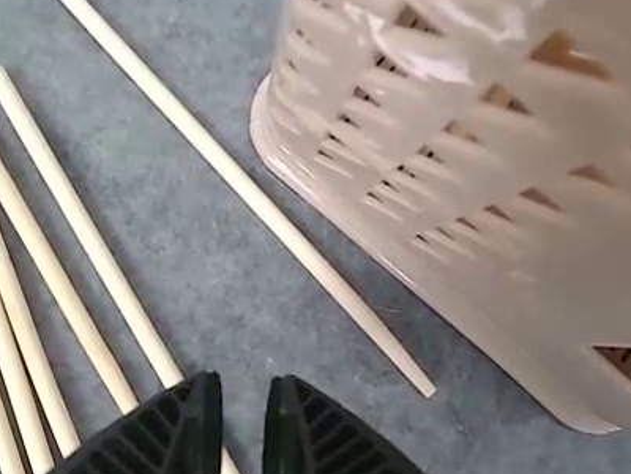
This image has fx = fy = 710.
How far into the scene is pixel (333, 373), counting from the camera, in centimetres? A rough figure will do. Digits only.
21
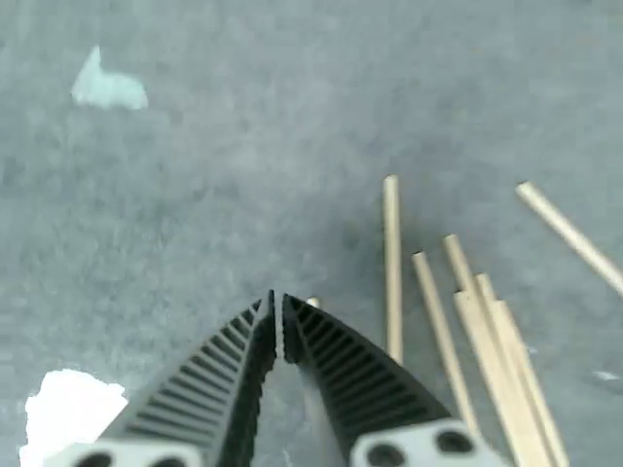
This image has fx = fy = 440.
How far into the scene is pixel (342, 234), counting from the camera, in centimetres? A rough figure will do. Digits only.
20
